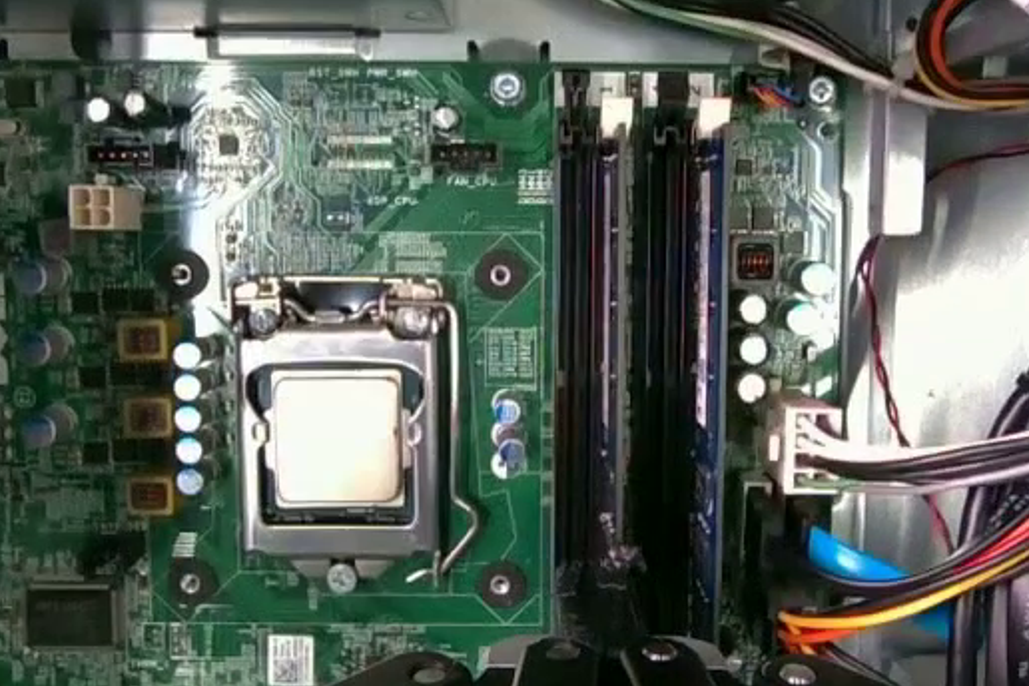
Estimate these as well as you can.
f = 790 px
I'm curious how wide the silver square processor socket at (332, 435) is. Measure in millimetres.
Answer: Probably around 30 millimetres.
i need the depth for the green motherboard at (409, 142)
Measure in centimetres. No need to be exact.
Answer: Close to 18 centimetres.
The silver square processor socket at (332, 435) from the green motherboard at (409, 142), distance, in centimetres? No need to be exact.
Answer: About 7 centimetres.
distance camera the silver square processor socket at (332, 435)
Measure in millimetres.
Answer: I'd say 183 millimetres.
